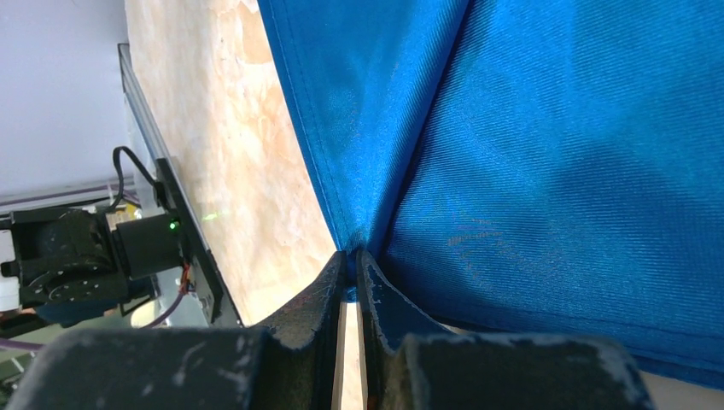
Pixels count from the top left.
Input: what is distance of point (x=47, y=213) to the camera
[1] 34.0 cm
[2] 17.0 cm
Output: [1] 34.0 cm
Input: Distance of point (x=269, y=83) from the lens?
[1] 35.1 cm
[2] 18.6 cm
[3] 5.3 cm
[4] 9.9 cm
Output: [2] 18.6 cm
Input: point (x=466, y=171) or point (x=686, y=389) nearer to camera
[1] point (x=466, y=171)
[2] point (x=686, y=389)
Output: [2] point (x=686, y=389)
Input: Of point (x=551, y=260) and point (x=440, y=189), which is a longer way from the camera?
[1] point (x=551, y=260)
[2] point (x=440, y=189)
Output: [2] point (x=440, y=189)
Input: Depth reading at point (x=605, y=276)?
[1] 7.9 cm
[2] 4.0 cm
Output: [1] 7.9 cm
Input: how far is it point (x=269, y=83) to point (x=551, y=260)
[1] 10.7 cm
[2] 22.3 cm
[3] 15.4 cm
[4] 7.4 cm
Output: [3] 15.4 cm
